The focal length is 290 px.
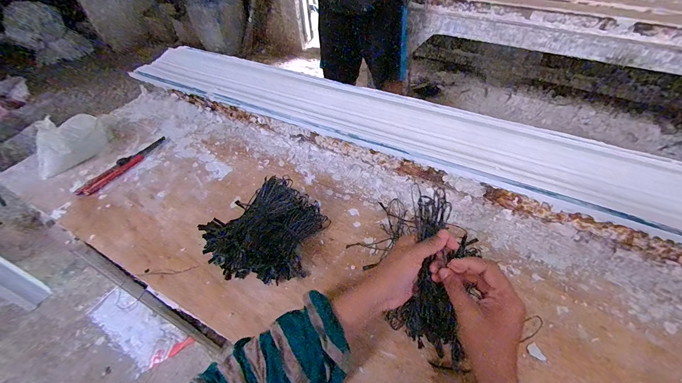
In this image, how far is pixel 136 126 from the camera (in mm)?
728

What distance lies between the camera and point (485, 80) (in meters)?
2.165

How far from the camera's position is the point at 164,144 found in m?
0.677

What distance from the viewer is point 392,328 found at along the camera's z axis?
1.307 ft

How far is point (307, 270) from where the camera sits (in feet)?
1.493

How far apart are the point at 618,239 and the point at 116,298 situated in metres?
1.623

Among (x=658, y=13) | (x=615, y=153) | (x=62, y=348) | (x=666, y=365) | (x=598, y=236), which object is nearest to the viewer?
(x=666, y=365)

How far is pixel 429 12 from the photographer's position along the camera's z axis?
122.6 cm

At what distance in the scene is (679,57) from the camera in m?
0.972

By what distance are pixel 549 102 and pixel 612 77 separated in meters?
0.359

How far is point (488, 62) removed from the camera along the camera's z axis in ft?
7.015

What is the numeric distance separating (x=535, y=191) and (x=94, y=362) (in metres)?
1.560

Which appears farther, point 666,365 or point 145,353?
point 145,353

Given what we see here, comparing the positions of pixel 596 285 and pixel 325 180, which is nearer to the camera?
pixel 596 285

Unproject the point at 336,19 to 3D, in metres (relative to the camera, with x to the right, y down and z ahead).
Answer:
(-0.017, -0.691, 1.178)

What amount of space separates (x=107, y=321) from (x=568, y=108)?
112.88 inches

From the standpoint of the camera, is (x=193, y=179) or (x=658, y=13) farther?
(x=658, y=13)

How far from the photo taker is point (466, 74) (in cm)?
223.2

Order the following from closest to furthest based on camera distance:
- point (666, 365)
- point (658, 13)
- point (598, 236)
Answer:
point (666, 365) → point (598, 236) → point (658, 13)

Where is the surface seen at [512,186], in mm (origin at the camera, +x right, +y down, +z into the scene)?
(286, -8, 487)

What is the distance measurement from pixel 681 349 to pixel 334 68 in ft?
4.241

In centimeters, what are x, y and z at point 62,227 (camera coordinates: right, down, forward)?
(-51.7, 6.6, 54.3)

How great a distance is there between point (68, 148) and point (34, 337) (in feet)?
3.610
